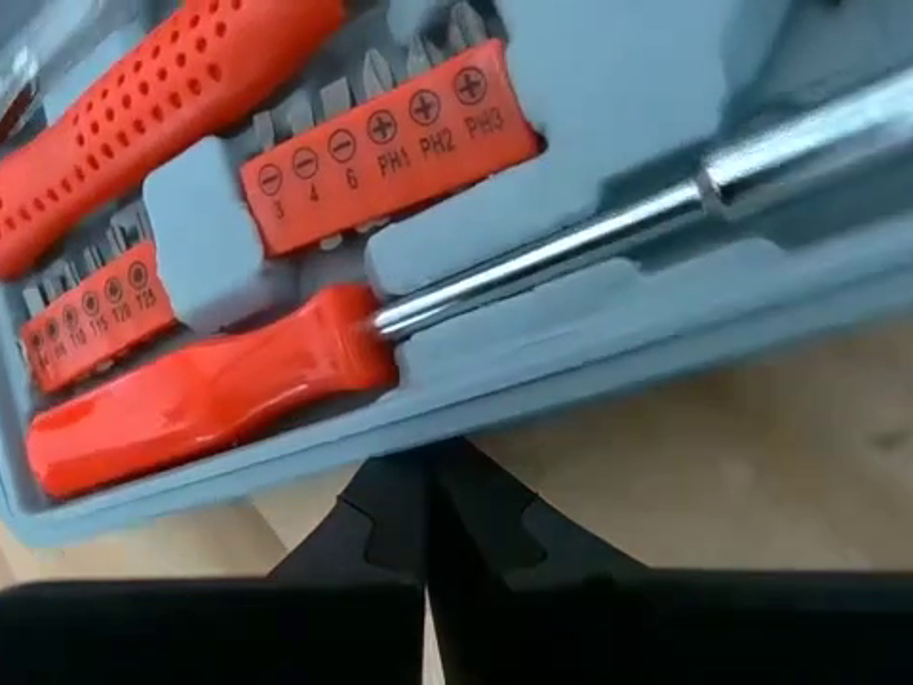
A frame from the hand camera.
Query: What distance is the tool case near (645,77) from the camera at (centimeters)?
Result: It's 7.5 centimeters away.
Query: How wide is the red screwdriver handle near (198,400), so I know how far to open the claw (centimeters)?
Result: The red screwdriver handle near (198,400): about 1.8 centimeters.
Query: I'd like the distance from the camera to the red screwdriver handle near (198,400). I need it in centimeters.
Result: It's about 10.4 centimeters away.
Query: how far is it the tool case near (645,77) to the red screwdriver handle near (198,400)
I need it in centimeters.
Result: The distance is about 8.1 centimeters.
